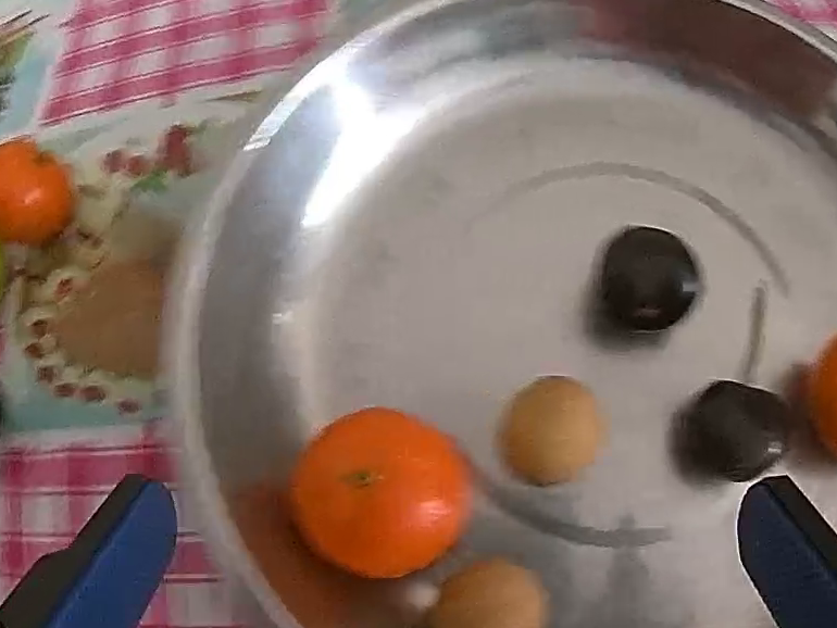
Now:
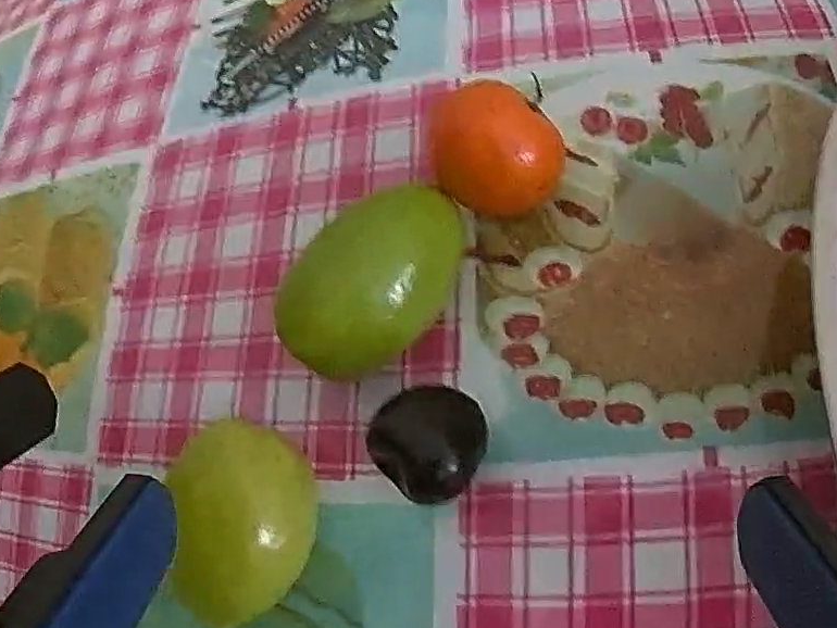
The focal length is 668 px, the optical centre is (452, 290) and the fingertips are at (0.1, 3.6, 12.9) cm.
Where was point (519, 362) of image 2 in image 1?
[34, 356]
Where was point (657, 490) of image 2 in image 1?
[111, 453]
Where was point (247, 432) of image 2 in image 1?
out of view
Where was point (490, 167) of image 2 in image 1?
out of view
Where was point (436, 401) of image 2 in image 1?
out of view
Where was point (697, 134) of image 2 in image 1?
[181, 165]
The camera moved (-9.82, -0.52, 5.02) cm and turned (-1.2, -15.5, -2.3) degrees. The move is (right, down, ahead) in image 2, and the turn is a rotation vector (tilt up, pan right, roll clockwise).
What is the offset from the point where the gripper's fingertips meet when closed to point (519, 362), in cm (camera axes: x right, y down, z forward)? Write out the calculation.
Match in image 1: (34, 356)
Lens distortion: too large to triangulate
Estimated depth ≈ 16.6 cm
Right of the camera = (x - centre x) * depth / focal length = (519 - 452) * 16.6 / 668 = 1.7 cm
Down from the camera = (y - centre y) * depth / focal length = (362 - 290) * 16.6 / 668 = 1.8 cm
Offset = (right, down, depth) - fingertips = (1.7, 1.8, 16.6) - (0.1, 3.6, 12.9) = (1.6, -1.8, 3.7) cm
If I closed now, would that point be between the fingertips? no
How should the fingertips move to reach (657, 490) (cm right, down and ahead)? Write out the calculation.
Match in image 1: (111, 453)
Lens distortion: too large to triangulate
Estimated depth ≈ 14.4 cm
Right of the camera ≈ 4.7 cm
Down from the camera ≈ 4.6 cm
Offset = (right, down, depth) - fingertips = (4.7, 4.6, 14.4) - (0.1, 3.6, 12.9) = (4.6, 1.0, 1.5) cm
If I closed now, would that point be between the fingertips? maybe
